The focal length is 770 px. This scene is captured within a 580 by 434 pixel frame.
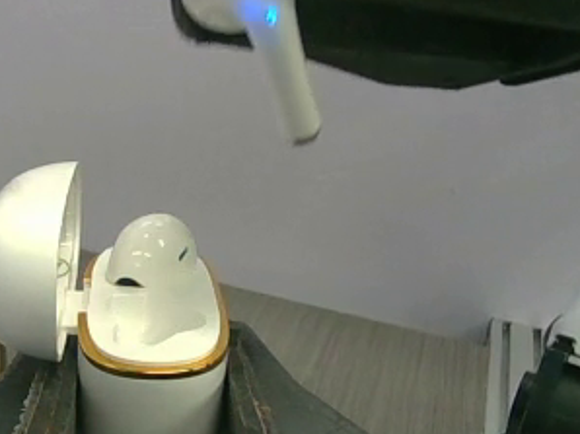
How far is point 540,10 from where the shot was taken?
0.117 m

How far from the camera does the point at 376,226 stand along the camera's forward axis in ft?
2.663

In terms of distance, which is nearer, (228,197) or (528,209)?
(528,209)

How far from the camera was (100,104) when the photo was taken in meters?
0.844

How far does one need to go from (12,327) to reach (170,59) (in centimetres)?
73.1

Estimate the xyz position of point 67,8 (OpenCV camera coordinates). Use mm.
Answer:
(-244, -229, 818)

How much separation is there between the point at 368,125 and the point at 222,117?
15.2 centimetres

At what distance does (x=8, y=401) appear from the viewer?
94 mm

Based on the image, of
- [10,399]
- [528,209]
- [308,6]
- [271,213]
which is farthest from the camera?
[271,213]

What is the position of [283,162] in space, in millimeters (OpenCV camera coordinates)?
(-9, -57, 814)

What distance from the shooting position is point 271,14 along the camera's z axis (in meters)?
0.097

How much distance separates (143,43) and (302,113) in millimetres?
743

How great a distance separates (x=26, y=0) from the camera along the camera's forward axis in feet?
2.714

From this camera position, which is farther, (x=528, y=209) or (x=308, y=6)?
(x=528, y=209)

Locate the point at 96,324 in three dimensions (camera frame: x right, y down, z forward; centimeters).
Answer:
(-2.8, 1.6, 10.8)

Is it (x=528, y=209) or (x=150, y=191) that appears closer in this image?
(x=528, y=209)

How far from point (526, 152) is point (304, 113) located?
0.686 meters

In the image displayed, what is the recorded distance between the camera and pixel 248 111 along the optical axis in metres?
0.805

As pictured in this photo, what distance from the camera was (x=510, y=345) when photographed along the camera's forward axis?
788 mm

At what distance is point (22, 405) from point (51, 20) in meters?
0.806

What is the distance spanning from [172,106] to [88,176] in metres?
0.141

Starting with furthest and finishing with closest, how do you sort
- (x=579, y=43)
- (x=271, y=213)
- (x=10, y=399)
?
(x=271, y=213) > (x=579, y=43) > (x=10, y=399)

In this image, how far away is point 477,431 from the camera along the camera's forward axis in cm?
65.3
